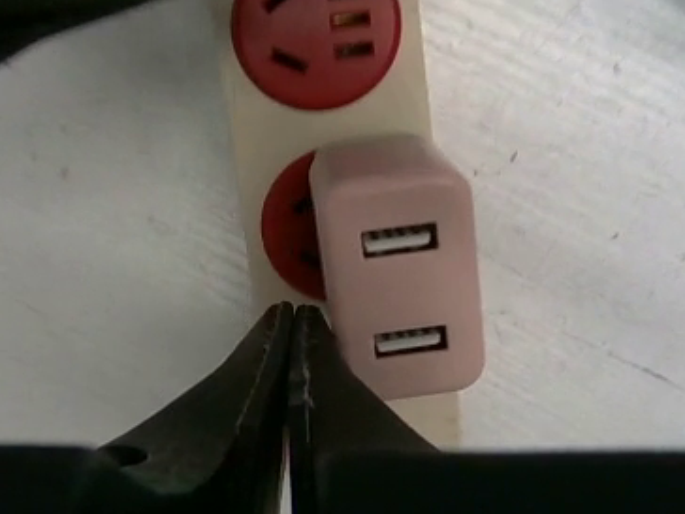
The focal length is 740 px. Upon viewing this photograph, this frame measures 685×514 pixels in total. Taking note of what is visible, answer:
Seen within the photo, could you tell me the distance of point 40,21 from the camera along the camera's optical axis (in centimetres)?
10.8

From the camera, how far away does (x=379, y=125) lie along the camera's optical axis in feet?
0.533

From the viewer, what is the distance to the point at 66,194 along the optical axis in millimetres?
203

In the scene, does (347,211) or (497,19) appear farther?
(497,19)

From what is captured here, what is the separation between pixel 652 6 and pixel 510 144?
4.8 cm

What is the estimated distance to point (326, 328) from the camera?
0.423ft

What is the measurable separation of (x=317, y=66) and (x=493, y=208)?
68 millimetres

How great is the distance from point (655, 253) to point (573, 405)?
48 mm

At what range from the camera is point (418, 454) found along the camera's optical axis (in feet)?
0.113

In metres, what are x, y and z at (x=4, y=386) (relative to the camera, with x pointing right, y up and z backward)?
(-0.101, -0.039, -0.218)

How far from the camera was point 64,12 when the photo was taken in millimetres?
108

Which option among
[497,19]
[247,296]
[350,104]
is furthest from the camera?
[247,296]

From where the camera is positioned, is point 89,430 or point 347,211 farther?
point 89,430

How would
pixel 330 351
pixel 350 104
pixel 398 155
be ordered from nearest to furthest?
pixel 330 351 → pixel 398 155 → pixel 350 104

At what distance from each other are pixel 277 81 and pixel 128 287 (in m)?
0.083

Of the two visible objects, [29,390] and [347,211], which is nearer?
[347,211]

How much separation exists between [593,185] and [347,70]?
0.079 metres

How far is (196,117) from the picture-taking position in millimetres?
196

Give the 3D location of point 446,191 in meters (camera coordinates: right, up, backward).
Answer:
(0.017, 0.011, -0.120)

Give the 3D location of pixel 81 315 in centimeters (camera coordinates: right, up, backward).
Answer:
(-7.5, -1.7, -21.1)

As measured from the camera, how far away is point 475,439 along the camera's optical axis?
21.4 centimetres

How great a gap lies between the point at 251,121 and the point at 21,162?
0.258ft

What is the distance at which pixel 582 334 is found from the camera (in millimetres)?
205
